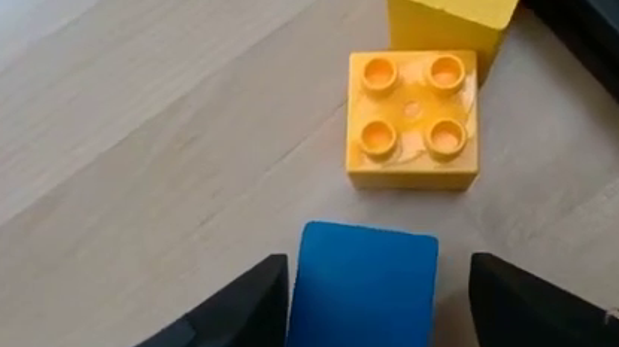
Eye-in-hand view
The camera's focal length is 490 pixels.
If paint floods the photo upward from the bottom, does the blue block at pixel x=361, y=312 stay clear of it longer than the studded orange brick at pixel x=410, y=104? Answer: no
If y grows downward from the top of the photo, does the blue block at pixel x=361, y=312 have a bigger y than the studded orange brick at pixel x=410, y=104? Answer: yes
